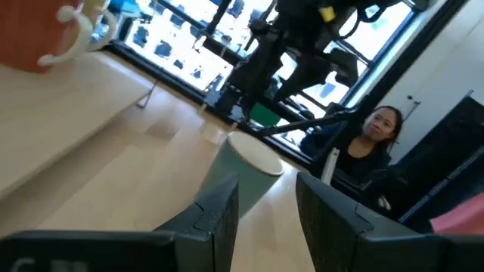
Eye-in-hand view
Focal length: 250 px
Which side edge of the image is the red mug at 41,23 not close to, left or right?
right
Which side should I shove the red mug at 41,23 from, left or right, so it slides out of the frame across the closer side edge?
right
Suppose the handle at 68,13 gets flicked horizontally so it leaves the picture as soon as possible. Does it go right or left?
left
